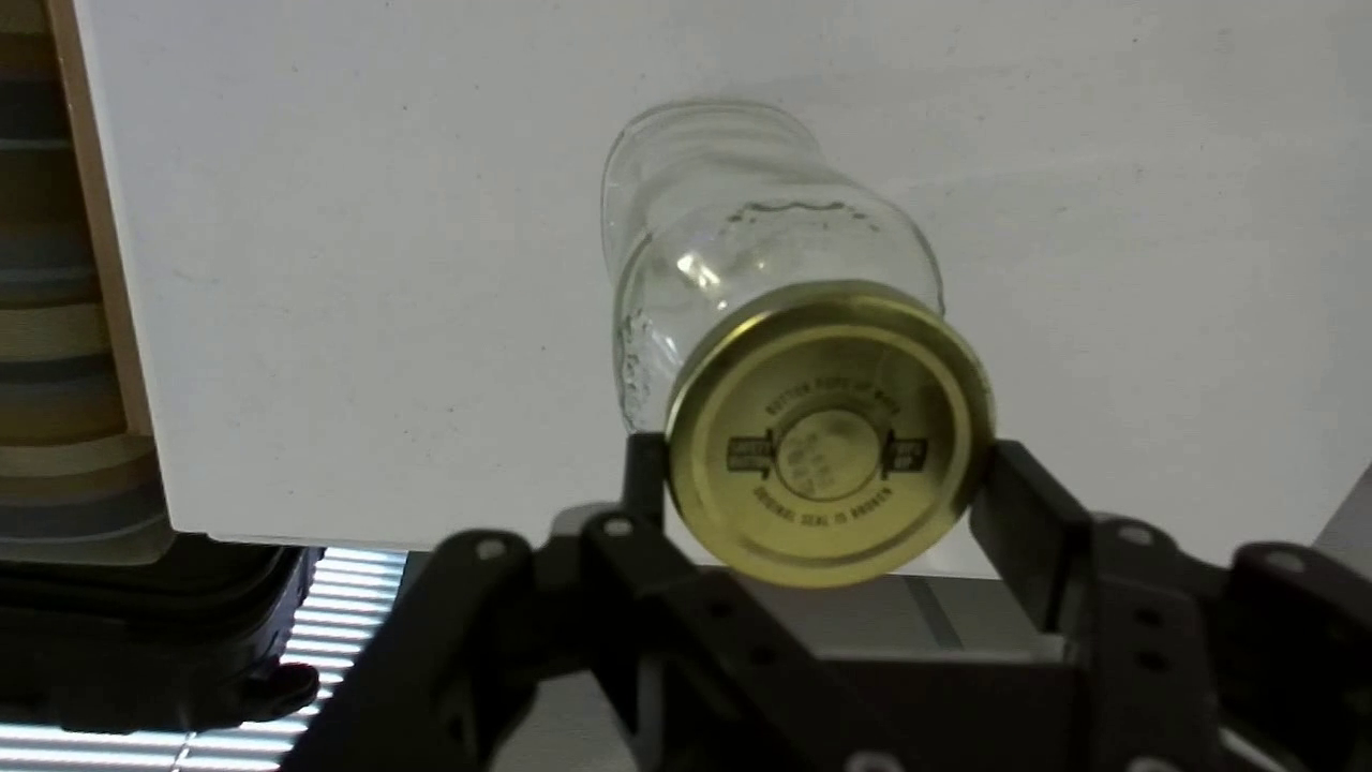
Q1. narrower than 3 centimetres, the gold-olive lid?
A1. no

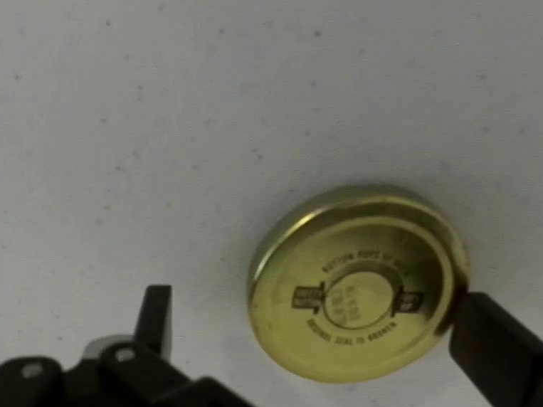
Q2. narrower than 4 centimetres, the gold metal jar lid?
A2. no

